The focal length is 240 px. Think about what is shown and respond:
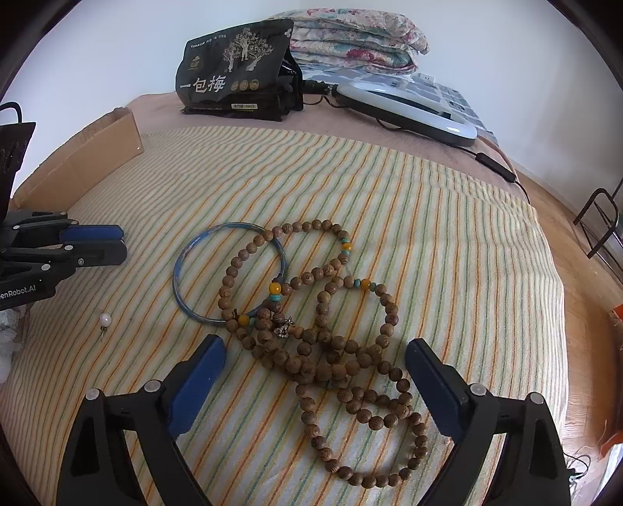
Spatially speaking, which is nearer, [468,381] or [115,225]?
[468,381]

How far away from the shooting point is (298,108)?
0.960ft

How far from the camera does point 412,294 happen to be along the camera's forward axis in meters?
0.128

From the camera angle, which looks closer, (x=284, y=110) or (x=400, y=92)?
(x=284, y=110)

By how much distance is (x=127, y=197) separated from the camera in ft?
0.574

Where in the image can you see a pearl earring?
(105, 320)

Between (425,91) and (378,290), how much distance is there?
925mm

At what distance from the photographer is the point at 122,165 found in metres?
0.217

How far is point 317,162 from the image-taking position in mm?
198

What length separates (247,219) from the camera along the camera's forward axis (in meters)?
0.156

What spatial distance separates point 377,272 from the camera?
135mm

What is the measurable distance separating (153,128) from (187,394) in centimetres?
43.3

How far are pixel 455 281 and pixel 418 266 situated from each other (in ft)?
0.090

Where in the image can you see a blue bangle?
(183, 273)

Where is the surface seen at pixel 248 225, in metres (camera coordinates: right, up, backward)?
(-0.042, 0.029, -0.151)

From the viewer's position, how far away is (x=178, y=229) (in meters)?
0.151

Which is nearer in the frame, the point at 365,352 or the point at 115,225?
the point at 365,352

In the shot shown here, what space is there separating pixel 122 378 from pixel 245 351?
3.11 inches

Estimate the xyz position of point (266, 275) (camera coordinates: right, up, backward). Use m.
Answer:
(-0.026, -0.003, -0.133)
